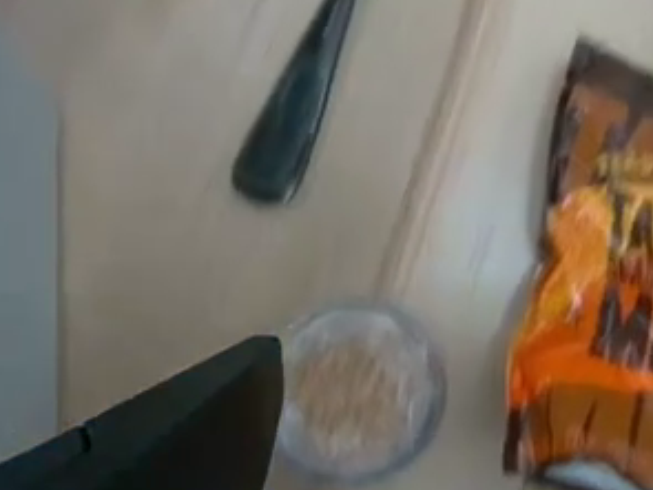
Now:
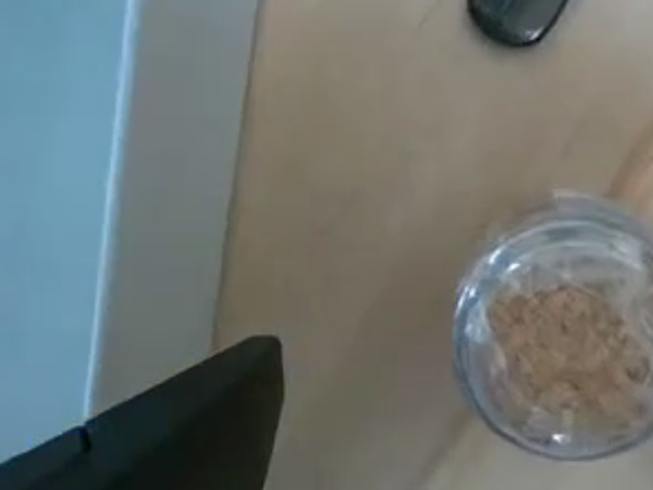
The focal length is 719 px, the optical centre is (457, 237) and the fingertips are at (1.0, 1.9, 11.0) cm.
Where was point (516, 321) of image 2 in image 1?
[301, 382]
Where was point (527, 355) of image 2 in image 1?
[316, 405]
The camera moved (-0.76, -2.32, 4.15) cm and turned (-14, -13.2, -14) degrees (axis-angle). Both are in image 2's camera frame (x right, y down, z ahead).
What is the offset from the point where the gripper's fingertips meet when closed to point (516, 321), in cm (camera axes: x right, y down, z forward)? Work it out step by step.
Same point in image 1: (301, 382)
Lens distortion: small
Without the rotation = (301, 382) rotated by (14, 13.2, 14) degrees = (461, 184)
Shift in y = 184 - 321 = -137 px
Pixels from centre = 184 - 237 = -53 px
Depth = (focal length * move down - pixels from centre * move ahead) / shift = (719 * (-2.32) - (-53) * 4.15) / (-137) = (-1668.08 - (-219.95)) / (-137) = -1448.13 / (-137) = 10.6 cm
Right of the camera = (x - centre x) * depth / focal length = (516 - 457) * 10.6 / 719 = 0.9 cm
Down from the camera = (y - centre y) * depth / focal length = (321 - 237) * 10.6 / 719 = 1.2 cm
Offset = (right, down, depth) - fingertips = (0.9, 1.2, 10.6) - (1.0, 1.9, 11.0) = (-0.1, -0.7, -0.4) cm
If I closed now, would that point be between the fingertips? yes
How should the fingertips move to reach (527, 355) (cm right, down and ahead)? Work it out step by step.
Same point in image 1: (316, 405)
Lens distortion: small
Without the rotation = (316, 405) rotated by (14, 13.2, 14) degrees = (470, 208)
Shift in y = 208 - 355 = -147 px
Pixels from centre = 208 - 237 = -29 px
Depth = (focal length * move down - pixels from centre * move ahead) / shift = (719 * (-2.32) - (-29) * 4.15) / (-147) = (-1668.08 - (-120.35)) / (-147) = -1547.73 / (-147) = 10.5 cm
Right of the camera = (x - centre x) * depth / focal length = (527 - 457) * 10.5 / 719 = 1.0 cm
Down from the camera = (y - centre y) * depth / focal length = (355 - 237) * 10.5 / 719 = 1.7 cm
Offset = (right, down, depth) - fingertips = (1.0, 1.7, 10.5) - (1.0, 1.9, 11.0) = (0.0, -0.2, -0.5) cm
If I closed now, would that point be between the fingertips? yes
